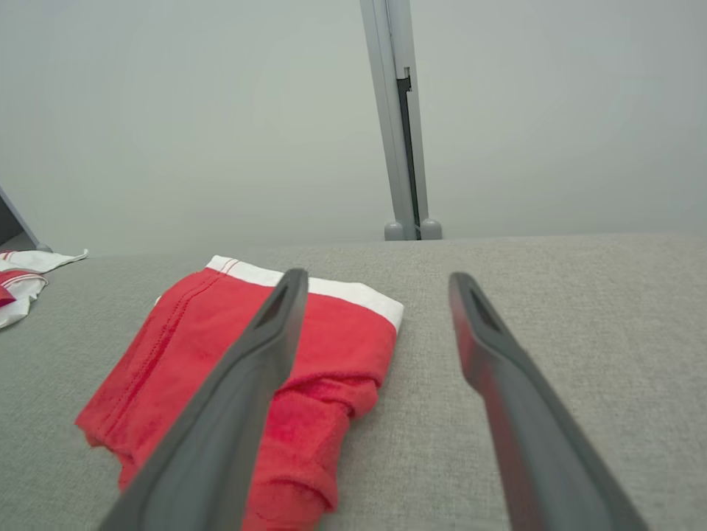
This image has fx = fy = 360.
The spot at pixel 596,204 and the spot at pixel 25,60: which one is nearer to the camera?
spot at pixel 596,204
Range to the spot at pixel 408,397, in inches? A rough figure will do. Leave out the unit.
8
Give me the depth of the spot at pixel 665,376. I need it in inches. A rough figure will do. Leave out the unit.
7
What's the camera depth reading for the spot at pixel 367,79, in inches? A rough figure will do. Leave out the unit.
22
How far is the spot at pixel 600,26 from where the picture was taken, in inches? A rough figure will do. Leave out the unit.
17
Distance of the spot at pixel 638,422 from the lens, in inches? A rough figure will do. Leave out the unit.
7
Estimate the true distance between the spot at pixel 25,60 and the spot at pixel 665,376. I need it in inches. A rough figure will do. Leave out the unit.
42
